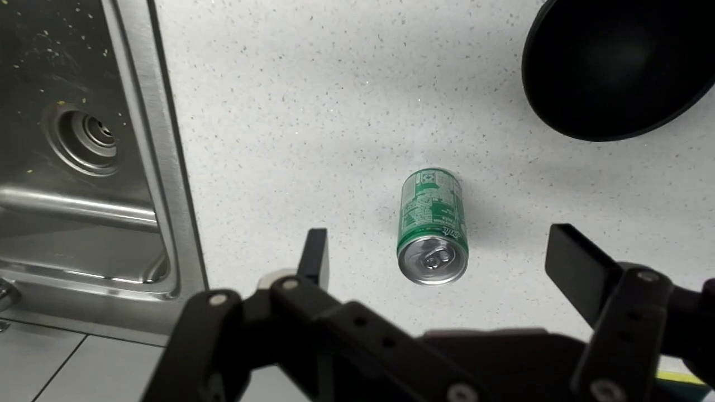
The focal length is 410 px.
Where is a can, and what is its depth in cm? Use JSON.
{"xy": [433, 223], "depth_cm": 31.8}
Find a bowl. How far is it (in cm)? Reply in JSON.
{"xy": [615, 67], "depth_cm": 30.5}
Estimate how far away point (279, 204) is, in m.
0.438
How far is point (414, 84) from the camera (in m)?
0.347
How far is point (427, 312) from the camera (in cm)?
50.6
